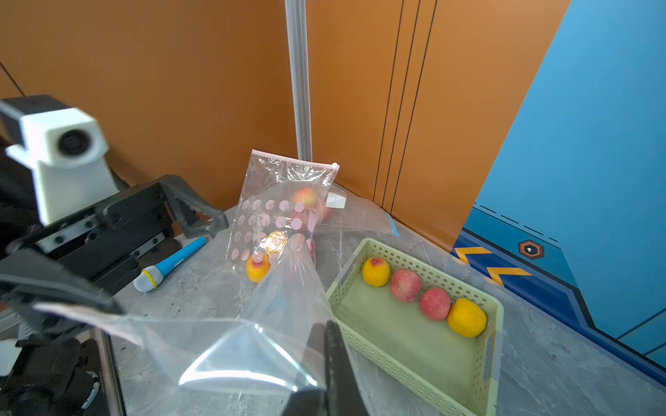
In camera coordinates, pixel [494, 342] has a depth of 39.6 cm.
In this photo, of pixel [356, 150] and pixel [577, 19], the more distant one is pixel [356, 150].
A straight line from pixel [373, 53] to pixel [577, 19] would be 36.4 cm long.
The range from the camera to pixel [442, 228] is 65.3 cm.
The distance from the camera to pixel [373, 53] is 58.7 cm.
